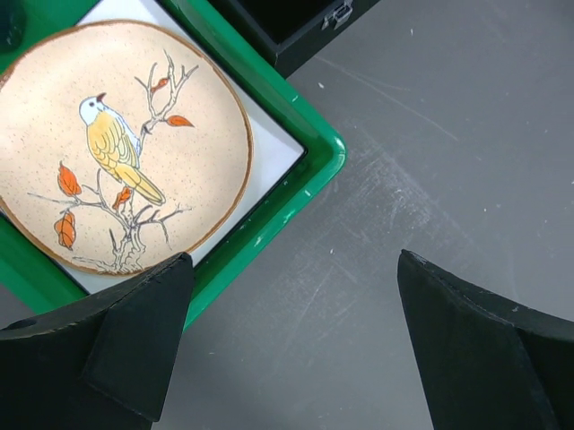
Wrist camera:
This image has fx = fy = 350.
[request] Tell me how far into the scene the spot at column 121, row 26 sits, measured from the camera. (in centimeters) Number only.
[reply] 27.8
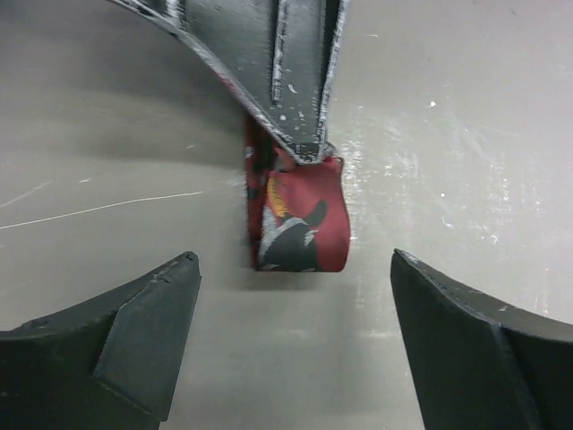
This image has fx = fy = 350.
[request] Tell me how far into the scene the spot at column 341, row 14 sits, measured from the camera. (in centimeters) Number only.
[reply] 13.3
